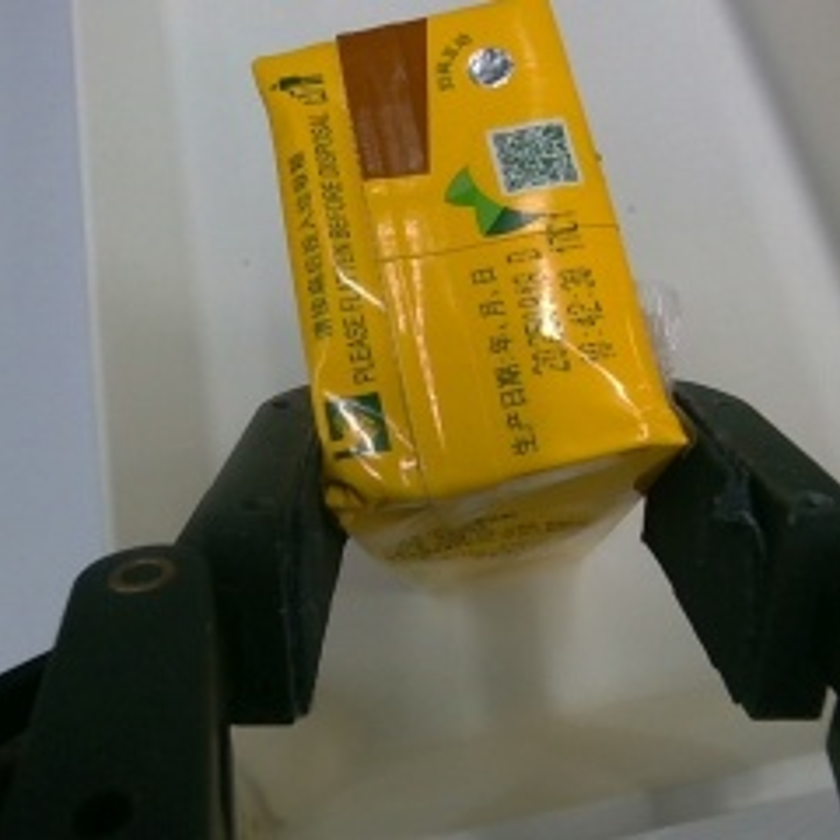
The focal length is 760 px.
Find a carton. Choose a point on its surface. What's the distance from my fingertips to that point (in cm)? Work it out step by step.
Where the fingertips would meet: pixel (513, 463), depth ≈ 11.2 cm
Carton: pixel (467, 295), depth ≈ 7.5 cm
Forward = object depth − fingertip depth = 7.5 − 11.2 = -3.7 cm
Right of the fingertips ≈ -0.7 cm
Down from the fingertips ≈ -1.9 cm
Distance = √(forward² + right² + down²) = √((-3.7)² + (-0.7)² + (-1.9)²) = 4.2 cm
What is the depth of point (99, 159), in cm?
19.8
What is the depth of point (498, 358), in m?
0.07
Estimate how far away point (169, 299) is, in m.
0.20
